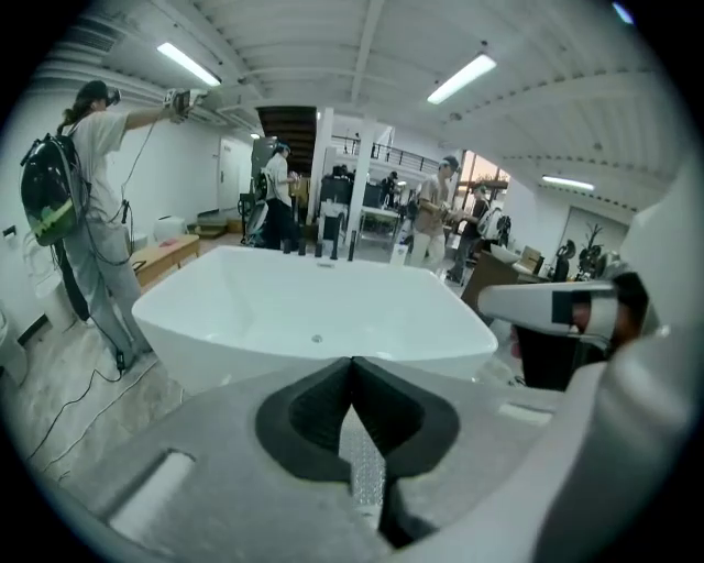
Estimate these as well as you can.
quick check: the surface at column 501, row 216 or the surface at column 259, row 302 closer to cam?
surface at column 259, row 302
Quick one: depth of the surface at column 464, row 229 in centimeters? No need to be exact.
210
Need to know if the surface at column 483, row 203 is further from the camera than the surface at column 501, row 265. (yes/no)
yes
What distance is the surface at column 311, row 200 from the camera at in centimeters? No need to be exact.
306
